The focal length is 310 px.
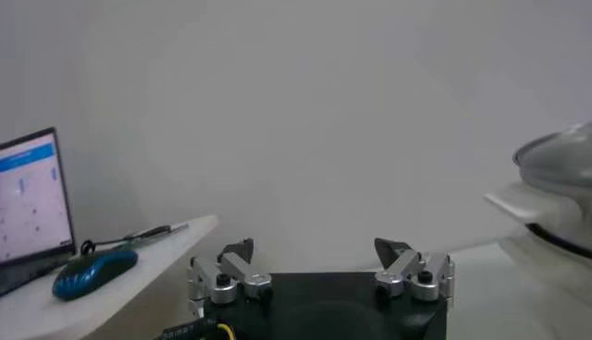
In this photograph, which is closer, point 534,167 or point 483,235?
point 534,167

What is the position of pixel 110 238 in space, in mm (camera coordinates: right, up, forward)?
(-454, -156, 740)

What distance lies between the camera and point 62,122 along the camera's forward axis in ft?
2.328

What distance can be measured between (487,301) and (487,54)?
42.8 centimetres

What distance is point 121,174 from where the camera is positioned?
27.96 inches

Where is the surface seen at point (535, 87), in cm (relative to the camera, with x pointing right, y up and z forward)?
(43.5, 16.0, 55.0)

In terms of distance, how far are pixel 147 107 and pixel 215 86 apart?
16.7 centimetres

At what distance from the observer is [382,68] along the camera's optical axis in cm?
58.5

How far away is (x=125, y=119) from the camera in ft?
2.246

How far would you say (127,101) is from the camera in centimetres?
67.7

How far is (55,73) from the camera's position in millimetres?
691

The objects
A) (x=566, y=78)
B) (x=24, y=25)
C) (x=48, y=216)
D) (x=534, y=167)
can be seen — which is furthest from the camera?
(x=24, y=25)

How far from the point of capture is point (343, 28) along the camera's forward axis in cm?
58.3

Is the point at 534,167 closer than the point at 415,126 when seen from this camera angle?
Yes

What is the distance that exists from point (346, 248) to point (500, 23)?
1.698 feet

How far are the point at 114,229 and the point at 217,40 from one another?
1.671 feet

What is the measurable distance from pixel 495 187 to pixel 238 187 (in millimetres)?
524

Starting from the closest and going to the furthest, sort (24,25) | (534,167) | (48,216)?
(534,167), (48,216), (24,25)

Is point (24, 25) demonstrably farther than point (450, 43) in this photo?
Yes

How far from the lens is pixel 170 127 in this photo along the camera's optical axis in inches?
26.44

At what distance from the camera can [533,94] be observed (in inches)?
21.75

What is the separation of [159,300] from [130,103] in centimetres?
48.0

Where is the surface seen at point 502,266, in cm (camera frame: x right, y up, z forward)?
(36.0, -15.9, 52.6)
